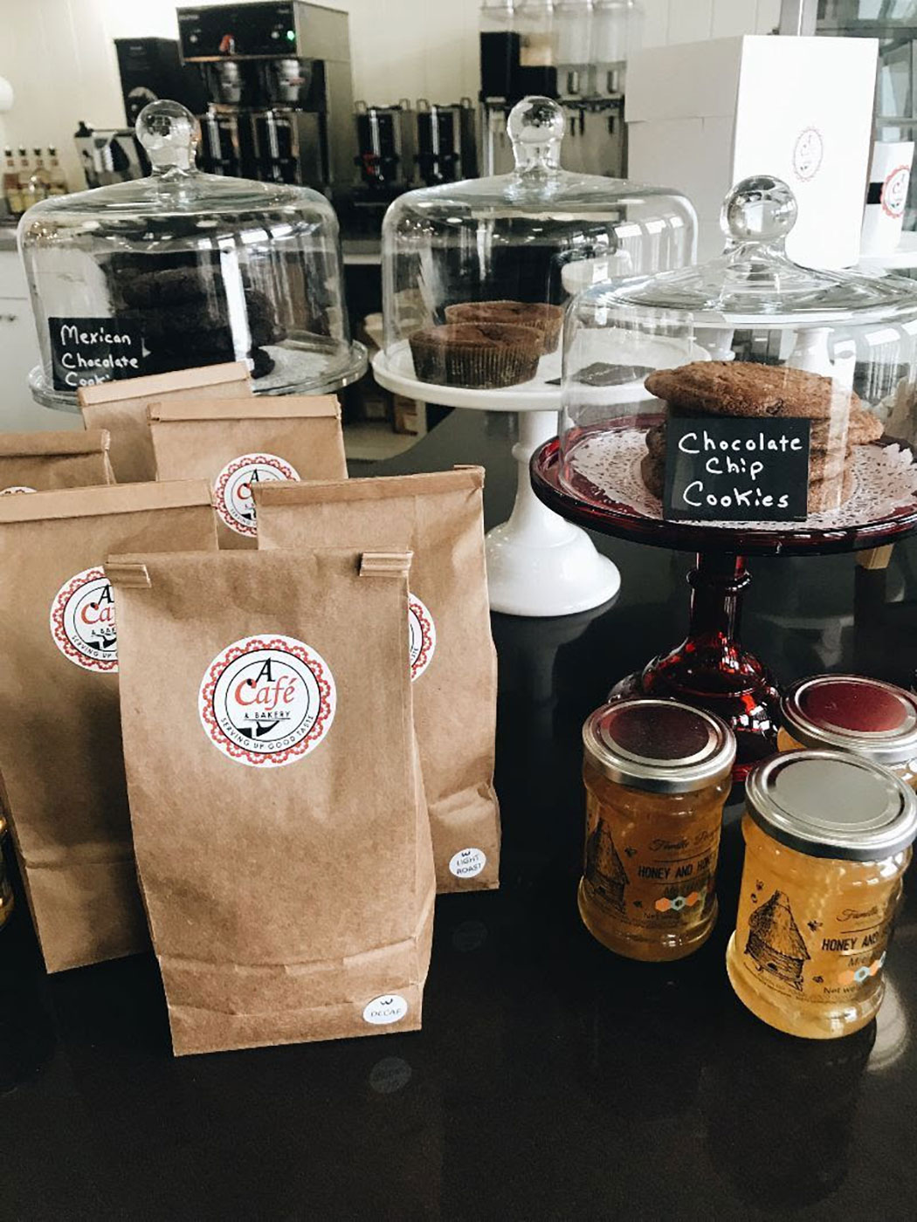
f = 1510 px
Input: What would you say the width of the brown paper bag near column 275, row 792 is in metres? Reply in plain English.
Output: My estimate is 0.140 m.
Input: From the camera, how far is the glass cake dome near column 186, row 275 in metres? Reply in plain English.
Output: Looks like 1.153 m.
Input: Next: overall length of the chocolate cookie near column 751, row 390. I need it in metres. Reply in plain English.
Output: 0.127 m or so.
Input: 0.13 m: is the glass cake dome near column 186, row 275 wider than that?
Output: Yes.
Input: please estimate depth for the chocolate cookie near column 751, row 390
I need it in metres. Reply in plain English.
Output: The camera is 0.881 m from the chocolate cookie near column 751, row 390.
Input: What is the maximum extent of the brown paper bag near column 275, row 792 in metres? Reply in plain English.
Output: Probably 0.238 m.
